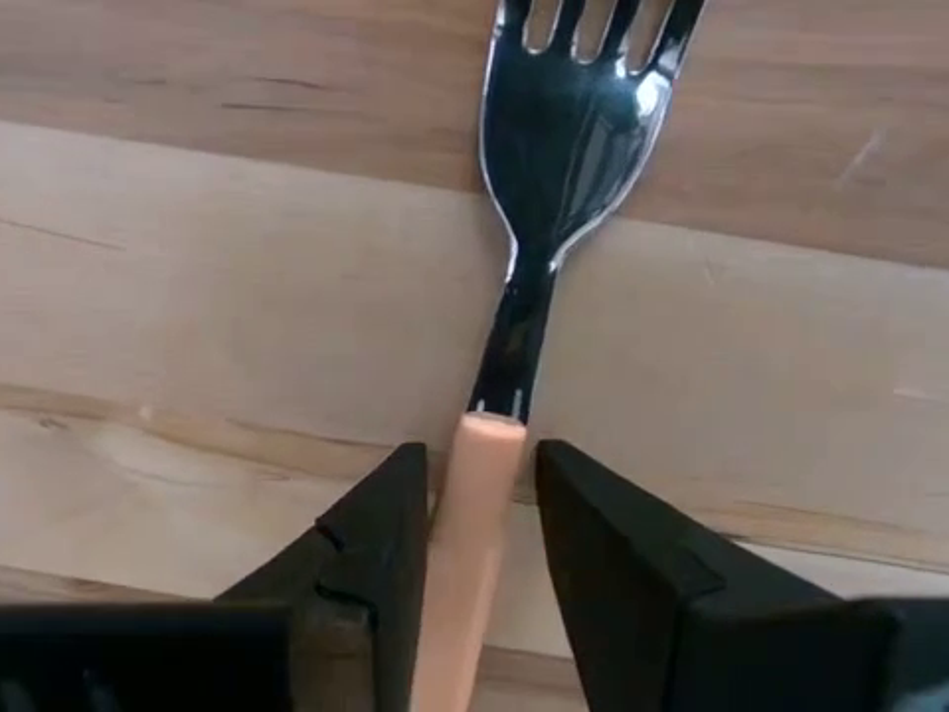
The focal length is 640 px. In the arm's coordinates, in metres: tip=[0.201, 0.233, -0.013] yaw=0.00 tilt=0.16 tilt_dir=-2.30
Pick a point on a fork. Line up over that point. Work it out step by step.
Fork: pixel (570, 109)
Spot straight below the gripper: (493, 466)
Offset right in the image: about 0.008 m
Offset up in the image: about 0.056 m
Image right, in the arm's axes = (cos(yaw), sin(yaw)) = (cos(0.00), sin(0.00)) = (1.000, 0.000)
Image up, in the arm's axes = (-sin(yaw), cos(yaw)) = (0.000, 1.000)
Move = offset right * image right + offset up * image up = 0.008 * (1.000, 0.000) + 0.056 * (0.000, 1.000) = (0.008, 0.056) m
Target = tip + move = (0.201, 0.233) + (0.008, 0.056) = (0.209, 0.289) m
Distance to move = sqrt(0.008^2 + 0.056^2) = 0.057 m
Already lined up (within 0.02 m)? 0.057 >= 0.02, so no
